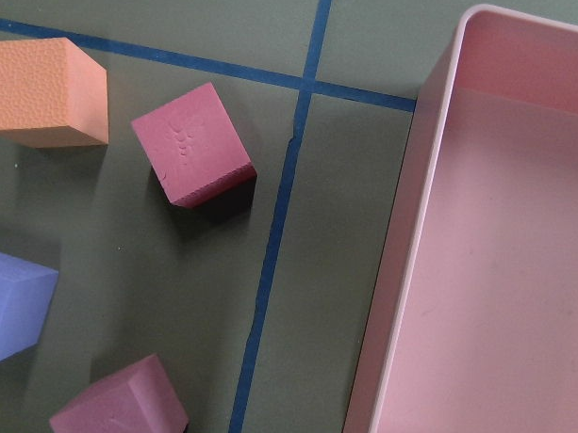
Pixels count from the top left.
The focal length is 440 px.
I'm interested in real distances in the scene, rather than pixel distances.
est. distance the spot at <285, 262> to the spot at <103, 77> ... 20.4 centimetres.
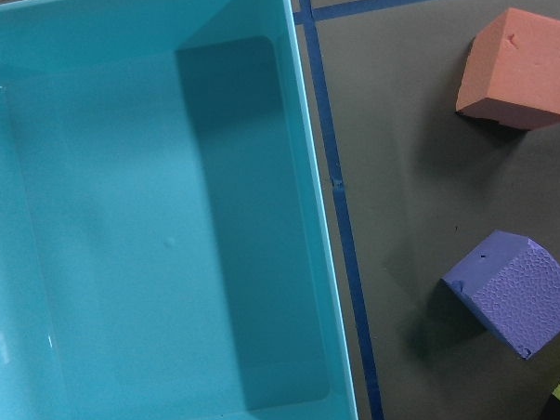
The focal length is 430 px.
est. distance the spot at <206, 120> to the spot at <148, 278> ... 13.8 centimetres.
